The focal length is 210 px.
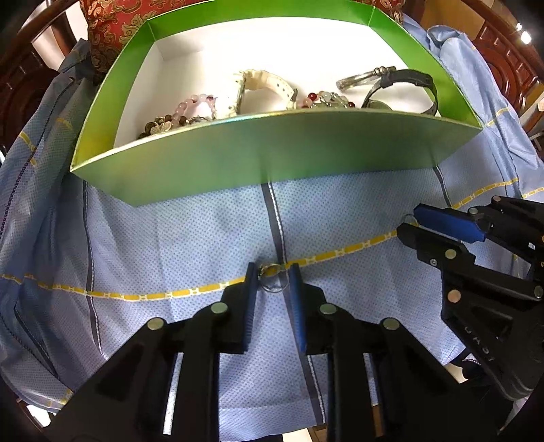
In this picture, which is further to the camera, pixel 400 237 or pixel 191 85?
pixel 191 85

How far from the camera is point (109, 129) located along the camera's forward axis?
10.4cm

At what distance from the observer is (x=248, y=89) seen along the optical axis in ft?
0.506

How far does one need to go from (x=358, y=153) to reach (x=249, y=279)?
0.097 meters

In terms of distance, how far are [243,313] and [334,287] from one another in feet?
0.231

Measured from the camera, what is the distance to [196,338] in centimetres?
6.1

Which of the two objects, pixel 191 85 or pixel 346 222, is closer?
pixel 346 222

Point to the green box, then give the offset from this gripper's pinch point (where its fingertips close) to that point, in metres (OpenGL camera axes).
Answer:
(272, 153), offset (0.000, 0.068, 0.025)

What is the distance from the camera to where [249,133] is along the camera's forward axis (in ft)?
0.282

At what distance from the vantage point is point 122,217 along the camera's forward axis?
0.134 metres

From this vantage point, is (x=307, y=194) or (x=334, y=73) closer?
(x=307, y=194)

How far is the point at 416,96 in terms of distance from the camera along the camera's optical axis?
0.157 metres

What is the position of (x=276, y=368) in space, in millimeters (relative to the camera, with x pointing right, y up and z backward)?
(3, -97, -108)

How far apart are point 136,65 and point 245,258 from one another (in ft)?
0.658

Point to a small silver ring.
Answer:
[268,271]

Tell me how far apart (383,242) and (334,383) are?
11.2 centimetres

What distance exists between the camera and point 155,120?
14.5 cm

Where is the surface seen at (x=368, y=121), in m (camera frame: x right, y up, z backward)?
(0.046, 0.046, -0.085)

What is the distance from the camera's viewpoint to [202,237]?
134 mm
